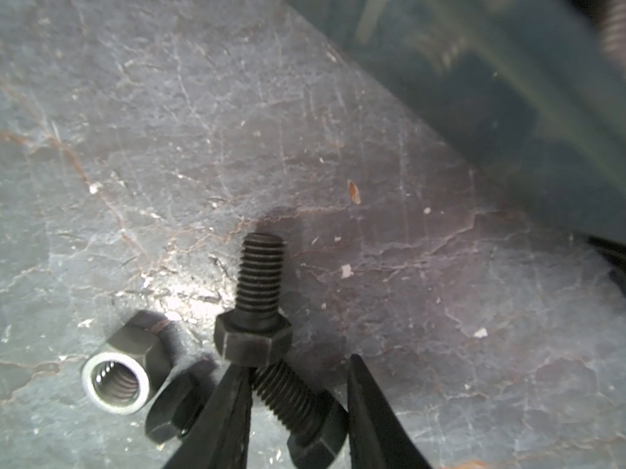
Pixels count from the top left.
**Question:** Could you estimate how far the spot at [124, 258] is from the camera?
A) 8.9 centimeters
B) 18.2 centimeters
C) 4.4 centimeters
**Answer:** A

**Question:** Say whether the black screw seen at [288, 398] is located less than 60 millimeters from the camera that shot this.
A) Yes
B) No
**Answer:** B

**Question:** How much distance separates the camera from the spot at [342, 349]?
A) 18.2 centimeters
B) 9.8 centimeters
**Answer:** B

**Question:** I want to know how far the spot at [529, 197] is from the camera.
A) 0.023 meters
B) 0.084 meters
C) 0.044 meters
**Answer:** B

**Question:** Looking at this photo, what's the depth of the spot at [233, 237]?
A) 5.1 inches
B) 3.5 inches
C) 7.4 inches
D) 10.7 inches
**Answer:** B

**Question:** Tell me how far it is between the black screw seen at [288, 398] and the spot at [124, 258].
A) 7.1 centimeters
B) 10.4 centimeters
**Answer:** A

